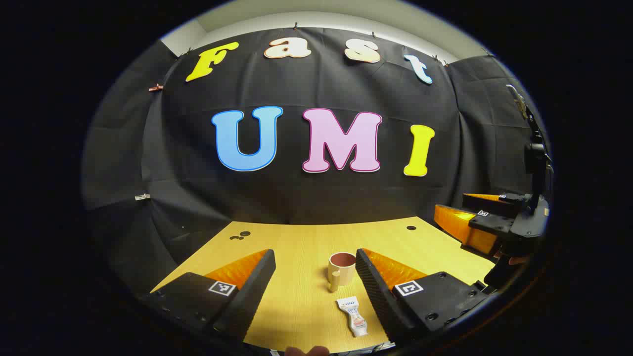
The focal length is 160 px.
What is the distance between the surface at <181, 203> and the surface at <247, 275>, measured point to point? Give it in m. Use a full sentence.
Measured point to point, the surface at <181, 203> and the surface at <247, 275> are 0.855 meters apart.
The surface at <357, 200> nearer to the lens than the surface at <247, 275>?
no
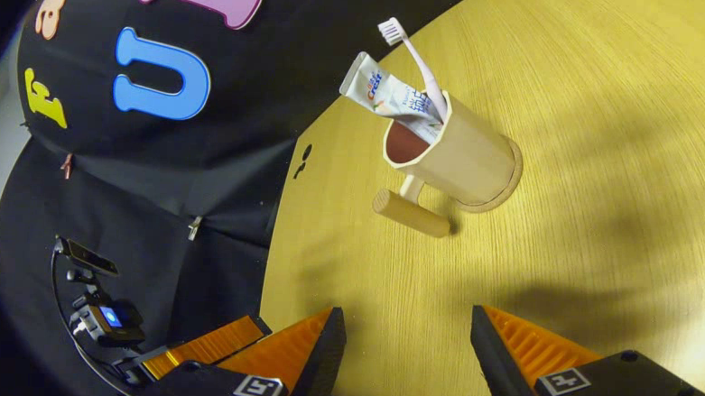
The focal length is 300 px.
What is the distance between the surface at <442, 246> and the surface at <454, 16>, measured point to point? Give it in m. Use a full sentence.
Measured point to point, the surface at <442, 246> and the surface at <454, 16> are 0.472 meters apart.
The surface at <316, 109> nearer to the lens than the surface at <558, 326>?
no
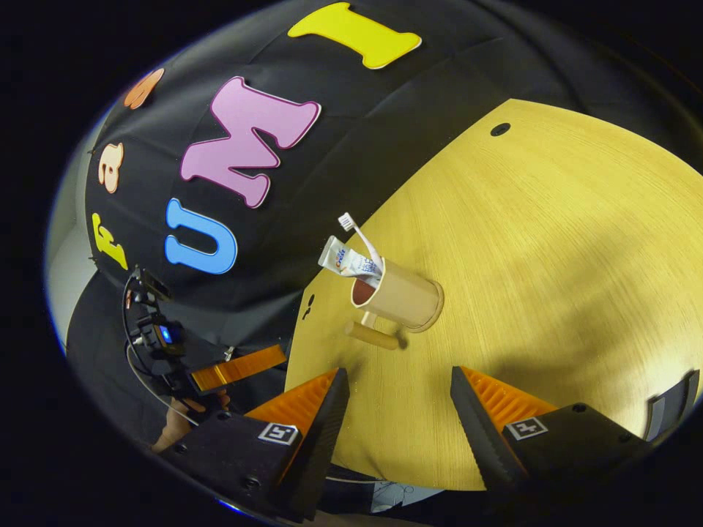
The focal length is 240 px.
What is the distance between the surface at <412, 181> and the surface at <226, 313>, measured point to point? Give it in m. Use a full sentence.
Measured point to point, the surface at <412, 181> and the surface at <226, 313> are 1.060 meters apart.
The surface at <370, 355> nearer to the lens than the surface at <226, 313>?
yes
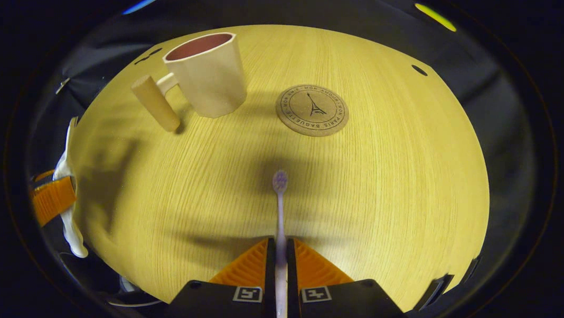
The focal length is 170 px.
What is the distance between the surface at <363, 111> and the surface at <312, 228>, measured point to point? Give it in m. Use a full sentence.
Measured point to point, the surface at <363, 111> and the surface at <312, 228> are 0.168 meters apart.
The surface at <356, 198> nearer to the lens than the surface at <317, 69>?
yes
